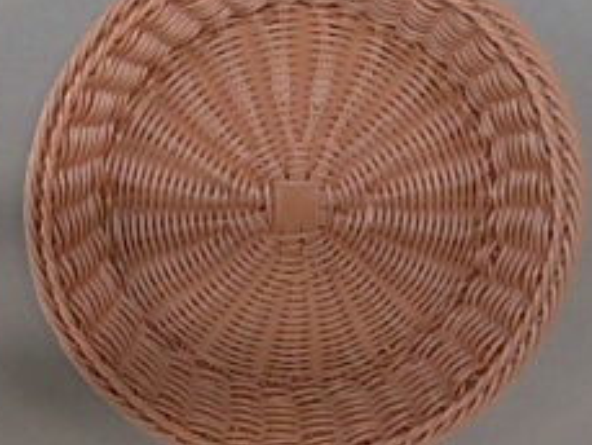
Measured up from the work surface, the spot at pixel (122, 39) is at 52mm.
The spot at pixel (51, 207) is 54mm above the work surface.
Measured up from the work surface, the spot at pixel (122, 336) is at 32mm.
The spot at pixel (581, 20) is 0mm above the work surface.
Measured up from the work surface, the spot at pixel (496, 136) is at 23mm.
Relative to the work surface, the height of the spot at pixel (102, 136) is 22mm.
